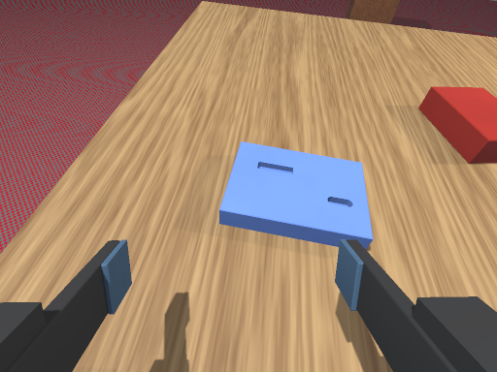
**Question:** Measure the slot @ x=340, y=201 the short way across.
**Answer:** approx. 0.006 meters

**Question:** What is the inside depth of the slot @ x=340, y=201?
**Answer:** approx. 0.005 meters

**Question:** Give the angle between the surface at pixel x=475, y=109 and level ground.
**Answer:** approx. 0 deg

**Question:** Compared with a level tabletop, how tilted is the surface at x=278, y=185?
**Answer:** approx. 0 deg

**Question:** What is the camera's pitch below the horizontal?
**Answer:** approx. 47 deg

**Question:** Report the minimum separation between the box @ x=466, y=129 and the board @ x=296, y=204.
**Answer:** approx. 0.110 meters

